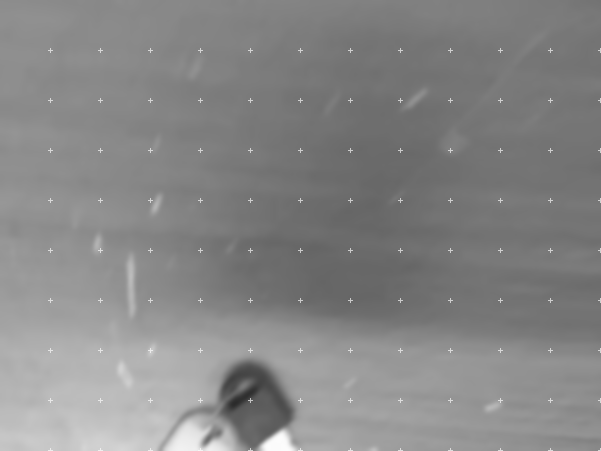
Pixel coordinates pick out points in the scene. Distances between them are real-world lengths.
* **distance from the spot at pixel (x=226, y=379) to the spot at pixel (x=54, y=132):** 0.09 m.
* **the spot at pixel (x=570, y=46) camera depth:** 0.18 m.
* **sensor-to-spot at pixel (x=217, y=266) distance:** 0.17 m.
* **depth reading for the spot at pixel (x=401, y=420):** 0.17 m.
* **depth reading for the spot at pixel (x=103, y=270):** 0.17 m.
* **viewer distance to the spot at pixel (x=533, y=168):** 0.18 m.
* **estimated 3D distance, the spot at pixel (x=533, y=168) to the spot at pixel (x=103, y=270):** 0.14 m.
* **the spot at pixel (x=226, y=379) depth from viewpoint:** 0.17 m.
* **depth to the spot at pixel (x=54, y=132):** 0.16 m.
